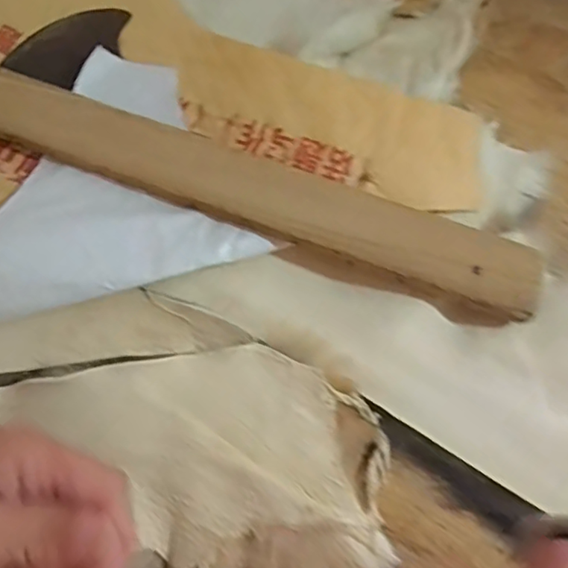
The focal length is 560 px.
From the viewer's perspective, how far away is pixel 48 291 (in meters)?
0.306

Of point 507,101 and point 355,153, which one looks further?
point 507,101

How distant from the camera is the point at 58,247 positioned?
31.3 centimetres

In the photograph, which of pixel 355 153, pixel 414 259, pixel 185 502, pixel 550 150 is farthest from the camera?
pixel 550 150

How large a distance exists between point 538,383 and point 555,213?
5.24 inches

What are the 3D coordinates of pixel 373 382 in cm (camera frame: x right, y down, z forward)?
(4.9, 5.5, 32.8)

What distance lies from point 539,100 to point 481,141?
8.2 centimetres

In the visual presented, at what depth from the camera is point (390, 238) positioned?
1.099 feet

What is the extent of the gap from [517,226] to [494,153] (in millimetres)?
60

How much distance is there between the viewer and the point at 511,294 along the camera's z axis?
33.1cm

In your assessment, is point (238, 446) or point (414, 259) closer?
point (238, 446)

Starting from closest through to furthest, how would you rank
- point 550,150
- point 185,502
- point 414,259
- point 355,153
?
point 185,502
point 414,259
point 355,153
point 550,150

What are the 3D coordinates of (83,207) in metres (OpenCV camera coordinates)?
(-0.123, -0.047, 0.328)

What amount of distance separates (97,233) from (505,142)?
11.20 inches

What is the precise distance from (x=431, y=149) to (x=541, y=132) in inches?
3.90

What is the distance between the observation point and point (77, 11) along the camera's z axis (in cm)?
40.9

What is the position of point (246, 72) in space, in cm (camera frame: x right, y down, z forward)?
(-2.8, -15.4, 39.7)

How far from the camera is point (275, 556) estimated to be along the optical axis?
277mm

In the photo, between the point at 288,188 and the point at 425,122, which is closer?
the point at 288,188

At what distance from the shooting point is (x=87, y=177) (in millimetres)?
339

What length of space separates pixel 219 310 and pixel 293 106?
15.5 cm

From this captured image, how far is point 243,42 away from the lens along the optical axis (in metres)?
0.405

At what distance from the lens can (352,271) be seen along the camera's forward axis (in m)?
0.342
